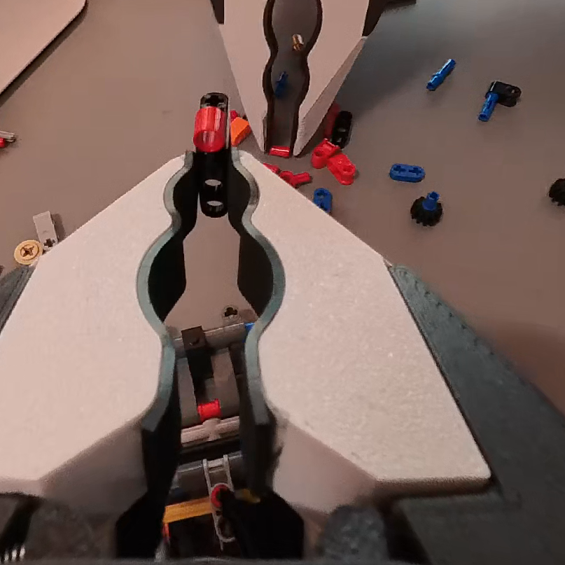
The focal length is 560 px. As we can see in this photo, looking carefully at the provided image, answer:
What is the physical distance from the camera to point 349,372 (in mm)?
80

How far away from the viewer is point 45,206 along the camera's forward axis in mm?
257

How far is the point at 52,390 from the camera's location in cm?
7.3

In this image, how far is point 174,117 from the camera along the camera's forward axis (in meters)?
0.29

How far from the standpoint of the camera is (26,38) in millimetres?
305

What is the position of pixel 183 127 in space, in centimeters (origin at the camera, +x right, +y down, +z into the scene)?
(-5.3, -8.3, 28.4)

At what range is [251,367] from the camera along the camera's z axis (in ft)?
0.26

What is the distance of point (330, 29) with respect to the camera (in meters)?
0.24

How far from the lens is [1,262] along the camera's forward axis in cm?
24.2

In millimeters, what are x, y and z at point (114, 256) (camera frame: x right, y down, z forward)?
(-29, -5, 94)

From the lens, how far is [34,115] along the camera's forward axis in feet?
0.93
